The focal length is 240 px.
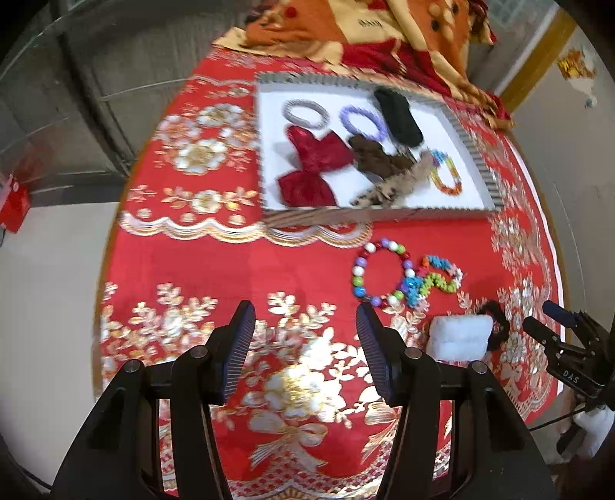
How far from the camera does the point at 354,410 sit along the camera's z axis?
6.85 inches

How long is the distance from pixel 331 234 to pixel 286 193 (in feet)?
0.19

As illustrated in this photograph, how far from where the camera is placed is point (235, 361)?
0.08m

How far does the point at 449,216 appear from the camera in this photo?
0.789 ft

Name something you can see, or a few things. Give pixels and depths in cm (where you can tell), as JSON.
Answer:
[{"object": "red box", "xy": [14, 208]}, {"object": "blue-green chunky bracelet", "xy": [438, 279]}, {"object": "striped tray", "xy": [384, 214], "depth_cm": 21.5}, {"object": "black pouch", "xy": [400, 115], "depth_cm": 26.4}, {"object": "red bow", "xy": [311, 165], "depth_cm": 22.3}, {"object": "black bead bracelet", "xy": [496, 325]}]

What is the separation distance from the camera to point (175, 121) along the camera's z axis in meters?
0.24

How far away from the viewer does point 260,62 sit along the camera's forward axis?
1.064 ft

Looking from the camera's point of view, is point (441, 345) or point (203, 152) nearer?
point (441, 345)

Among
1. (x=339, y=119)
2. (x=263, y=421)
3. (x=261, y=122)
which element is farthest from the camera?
(x=339, y=119)

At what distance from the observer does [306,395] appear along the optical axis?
0.573 ft

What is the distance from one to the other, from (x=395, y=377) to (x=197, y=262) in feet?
0.61

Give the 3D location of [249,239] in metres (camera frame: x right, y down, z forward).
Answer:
(-0.051, -0.012, 0.213)

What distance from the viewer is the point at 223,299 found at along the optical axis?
0.19 meters

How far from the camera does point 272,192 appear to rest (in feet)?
0.75

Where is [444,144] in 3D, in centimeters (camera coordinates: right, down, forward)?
(23.1, -17.6, 31.1)

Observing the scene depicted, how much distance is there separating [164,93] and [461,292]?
3.443 feet

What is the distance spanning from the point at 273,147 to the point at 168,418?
0.30m

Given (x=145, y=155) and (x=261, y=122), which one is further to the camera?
(x=261, y=122)
